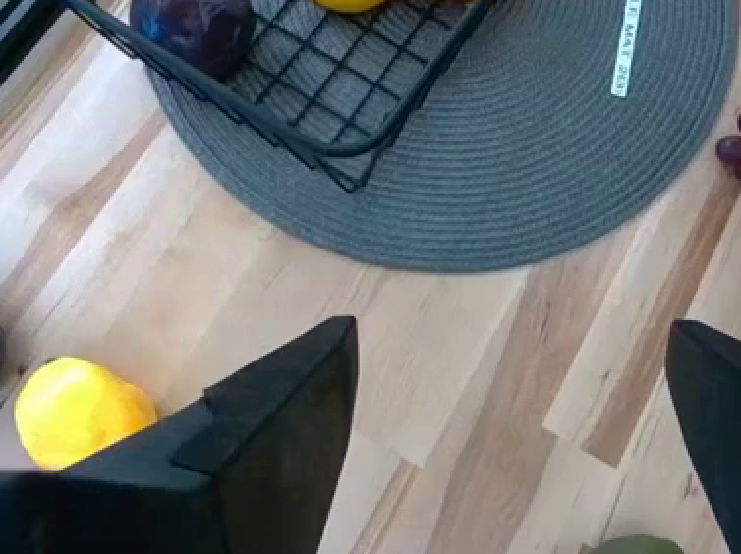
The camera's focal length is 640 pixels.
To be in line with the plum at (191, 0), the fingertips should slide 6.0 inches left.
To aim directly at the yellow lemon at (81, 409), the end effector must shift, in its own camera frame, down.
Along the gripper's pointing direction, the yellow lemon at (81, 409) lies ahead of the fingertips by 5.7 inches.
